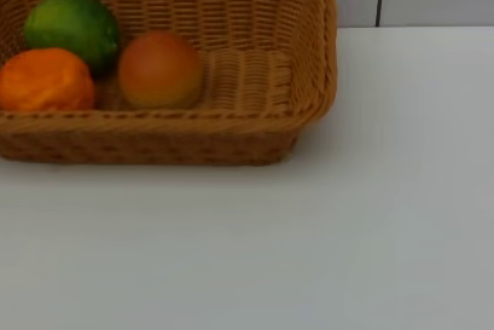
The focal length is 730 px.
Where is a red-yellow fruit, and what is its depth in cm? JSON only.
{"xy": [160, 67], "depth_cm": 55.5}
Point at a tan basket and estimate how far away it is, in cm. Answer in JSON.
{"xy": [262, 28], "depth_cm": 62.9}
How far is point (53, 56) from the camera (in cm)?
55.1
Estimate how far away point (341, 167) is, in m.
0.544
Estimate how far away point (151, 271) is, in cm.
49.1
